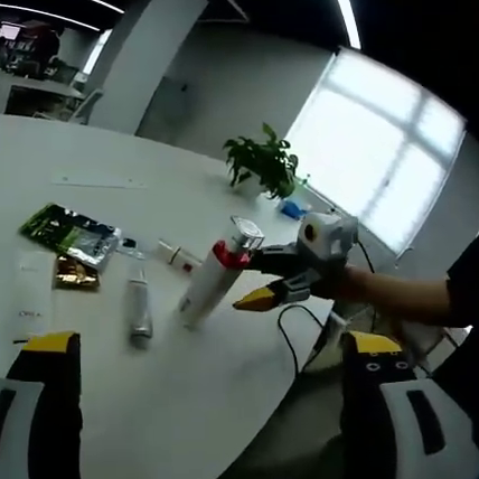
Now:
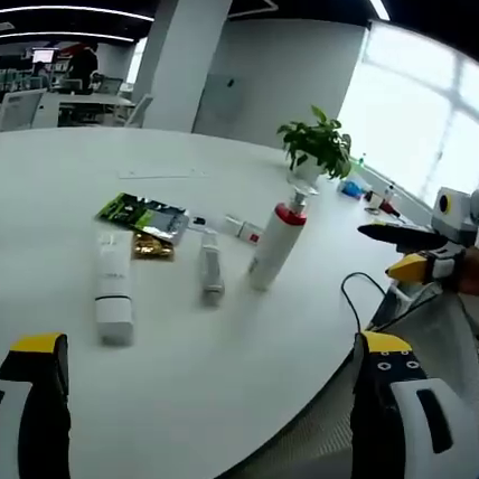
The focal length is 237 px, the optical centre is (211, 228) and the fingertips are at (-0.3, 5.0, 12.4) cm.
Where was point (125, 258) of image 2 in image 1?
[45, 288]
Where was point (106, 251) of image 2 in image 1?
[25, 278]
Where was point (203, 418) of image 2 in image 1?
[139, 470]
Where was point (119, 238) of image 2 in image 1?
[40, 262]
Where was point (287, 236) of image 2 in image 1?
[223, 279]
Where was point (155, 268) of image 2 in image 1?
[77, 301]
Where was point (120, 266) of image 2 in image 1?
[38, 299]
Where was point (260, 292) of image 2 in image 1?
[191, 331]
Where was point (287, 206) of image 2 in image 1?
[227, 246]
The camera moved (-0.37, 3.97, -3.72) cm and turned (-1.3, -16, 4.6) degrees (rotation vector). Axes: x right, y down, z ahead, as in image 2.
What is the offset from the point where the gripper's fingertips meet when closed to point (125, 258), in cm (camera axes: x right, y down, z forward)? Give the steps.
Match in image 1: (45, 288)
Lens distortion: too large to triangulate
Estimated depth: about 30.9 cm
Right of the camera: about -11.8 cm
Down from the camera: about 4.0 cm
Offset = (right, down, depth) - fingertips = (-11.8, 4.0, 30.9) - (-0.3, 5.0, 12.4) = (-11.5, -1.0, 18.5) cm
Would closing now pinch that exact spot? no
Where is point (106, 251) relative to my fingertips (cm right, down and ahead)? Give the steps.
Match in image 1: (25, 278)
Lens distortion: too large to triangulate
Estimated depth: about 30.8 cm
Right of the camera: about -14.7 cm
Down from the camera: about 3.1 cm
Offset = (right, down, depth) - fingertips = (-14.7, 3.1, 30.8) - (-0.3, 5.0, 12.4) = (-14.4, -1.9, 18.4) cm
Would closing now pinch that exact spot? no
